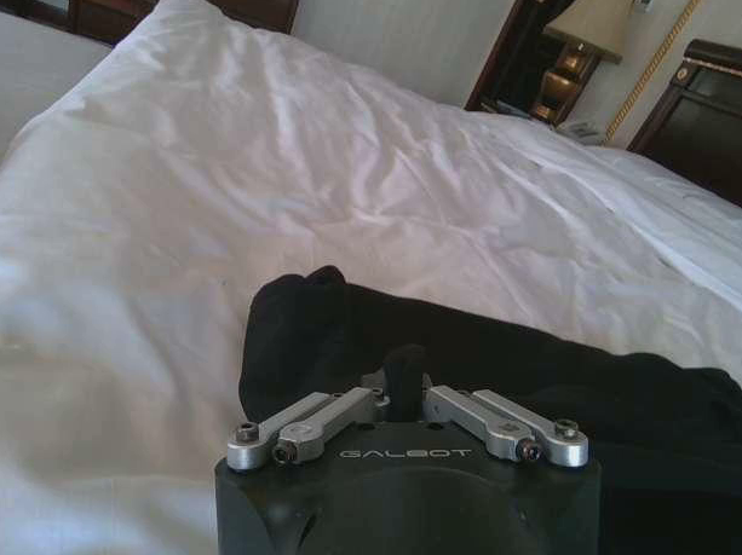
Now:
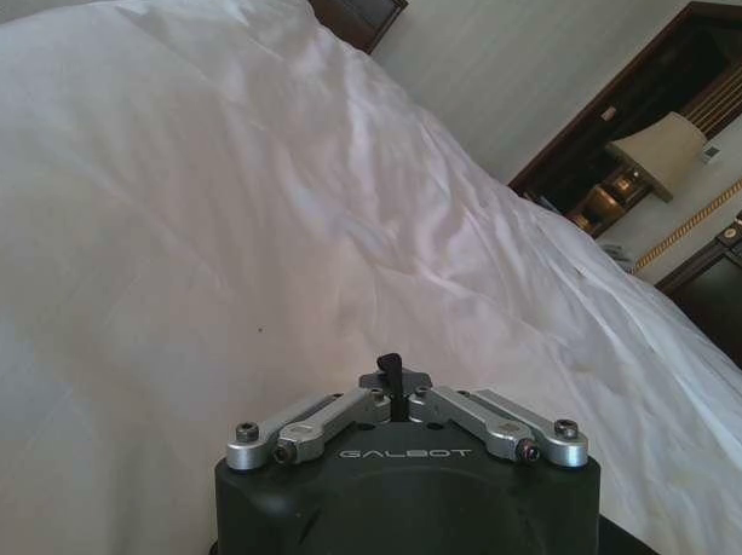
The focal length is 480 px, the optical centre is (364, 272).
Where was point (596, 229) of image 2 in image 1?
[561, 113]
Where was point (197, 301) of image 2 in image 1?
[182, 282]
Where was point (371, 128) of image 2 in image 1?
[293, 113]
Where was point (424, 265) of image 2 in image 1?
[358, 210]
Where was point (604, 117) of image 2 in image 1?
[539, 0]
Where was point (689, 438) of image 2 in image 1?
[637, 272]
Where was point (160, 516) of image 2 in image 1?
[193, 380]
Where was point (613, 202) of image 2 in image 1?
[567, 82]
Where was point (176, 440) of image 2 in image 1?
[191, 350]
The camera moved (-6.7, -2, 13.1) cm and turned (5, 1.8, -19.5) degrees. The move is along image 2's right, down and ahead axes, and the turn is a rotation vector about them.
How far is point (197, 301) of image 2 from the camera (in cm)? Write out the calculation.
In image 1: (182, 282)
Lens distortion: small
With the camera's turn undone = (182, 282) rotated by (-5, -1.8, 19.5) degrees = (165, 259)
Shift in y = 259 − 301 = -42 px
Pixels from centre = 259 − 272 = -13 px
Depth = (focal length × move down − pixels from centre × move ahead) ÷ shift = (480 × (-2) − (-13) × 13.1) ÷ (-42) = (-960 − (-170.3)) ÷ (-42) = -789.7 ÷ (-42) = 18.8 cm
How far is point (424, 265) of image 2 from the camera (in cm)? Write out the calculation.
In image 1: (358, 210)
Lens distortion: small
With the camera's turn undone = (358, 210) rotated by (-5, -1.8, 19.5) degrees = (357, 250)
Shift in x = 357 − 424 = -67 px
Pixels from centre = 357 − 364 = -7 px
Depth = (focal length × move right − pixels from centre × move ahead) ÷ shift = (480 × (-6.7) − (-7) × 13.1) ÷ (-67) = (-3216 − (-91.7)) ÷ (-67) = -3124.3 ÷ (-67) = 46.6 cm
